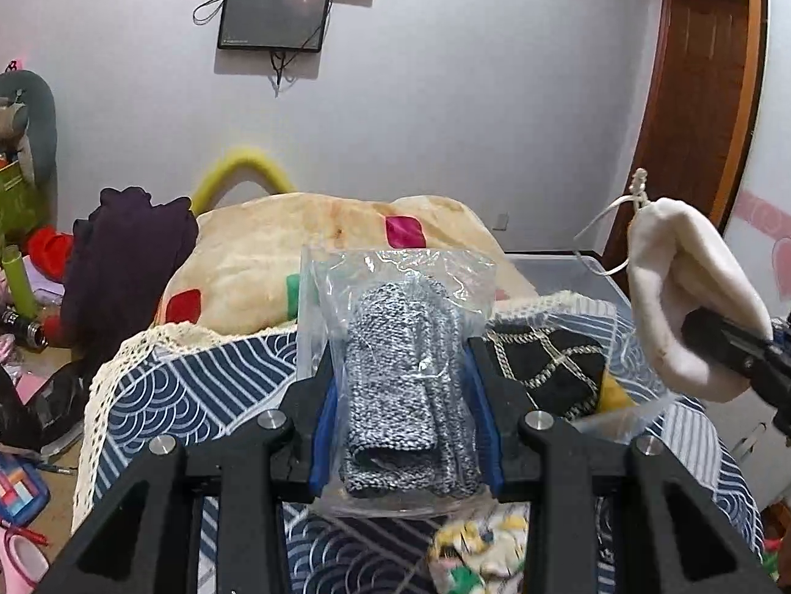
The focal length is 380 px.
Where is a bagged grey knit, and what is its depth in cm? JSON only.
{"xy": [411, 431], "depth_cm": 8.8}
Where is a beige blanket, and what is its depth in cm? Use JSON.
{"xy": [238, 280], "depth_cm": 53.8}
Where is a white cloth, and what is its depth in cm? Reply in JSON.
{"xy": [682, 266], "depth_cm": 12.7}
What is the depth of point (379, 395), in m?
0.094
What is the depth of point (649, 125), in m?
1.825
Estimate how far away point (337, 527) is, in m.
0.169
